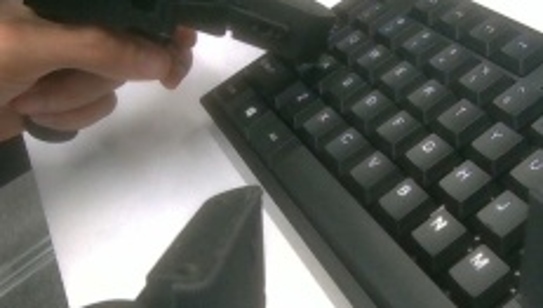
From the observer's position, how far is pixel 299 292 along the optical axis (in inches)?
7.32

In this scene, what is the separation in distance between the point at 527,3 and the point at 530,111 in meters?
0.100

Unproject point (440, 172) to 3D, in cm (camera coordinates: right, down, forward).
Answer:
(5.9, 0.7, 17.3)

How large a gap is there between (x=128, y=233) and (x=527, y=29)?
0.644 ft

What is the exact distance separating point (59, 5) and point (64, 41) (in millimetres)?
18

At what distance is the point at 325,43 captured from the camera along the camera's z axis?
0.226m

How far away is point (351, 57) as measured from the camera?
0.768 ft

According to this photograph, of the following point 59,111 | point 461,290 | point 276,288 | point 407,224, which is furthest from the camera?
point 59,111

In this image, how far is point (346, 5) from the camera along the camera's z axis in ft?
0.870

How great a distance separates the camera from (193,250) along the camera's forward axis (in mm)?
75

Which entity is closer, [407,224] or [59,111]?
[407,224]

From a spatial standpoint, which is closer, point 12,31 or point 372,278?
point 372,278

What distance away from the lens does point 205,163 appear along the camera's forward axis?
0.837 feet

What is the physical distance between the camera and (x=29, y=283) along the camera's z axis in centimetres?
123.4

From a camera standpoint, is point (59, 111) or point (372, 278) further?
point (59, 111)

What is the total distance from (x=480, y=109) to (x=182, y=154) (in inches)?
5.92

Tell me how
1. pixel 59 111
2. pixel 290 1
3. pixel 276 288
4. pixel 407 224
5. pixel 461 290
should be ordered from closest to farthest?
pixel 461 290 → pixel 407 224 → pixel 276 288 → pixel 290 1 → pixel 59 111

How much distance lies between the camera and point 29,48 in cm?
22.2

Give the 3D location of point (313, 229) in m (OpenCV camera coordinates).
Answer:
(0.016, 0.027, 0.185)

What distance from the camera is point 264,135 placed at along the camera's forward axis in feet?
0.738

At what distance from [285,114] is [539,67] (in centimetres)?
10.7

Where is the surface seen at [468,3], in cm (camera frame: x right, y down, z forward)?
(8.9, -6.8, 22.5)

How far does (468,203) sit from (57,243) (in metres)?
0.195
